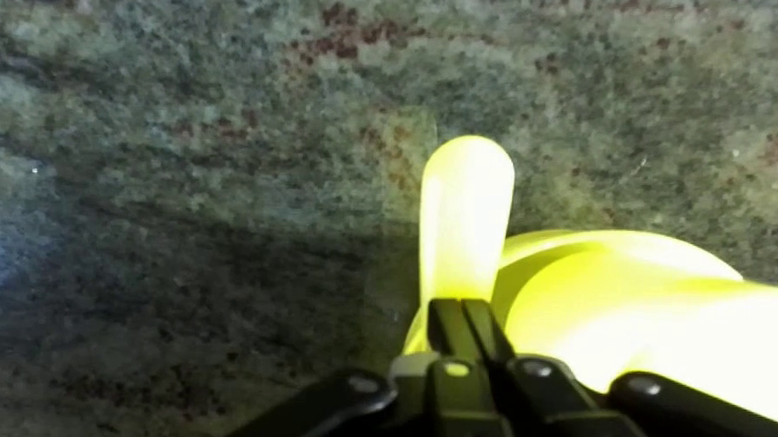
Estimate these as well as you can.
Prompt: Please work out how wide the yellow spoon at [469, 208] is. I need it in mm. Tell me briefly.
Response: roughly 22 mm

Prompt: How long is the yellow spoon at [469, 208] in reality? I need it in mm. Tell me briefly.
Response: 41 mm end to end.

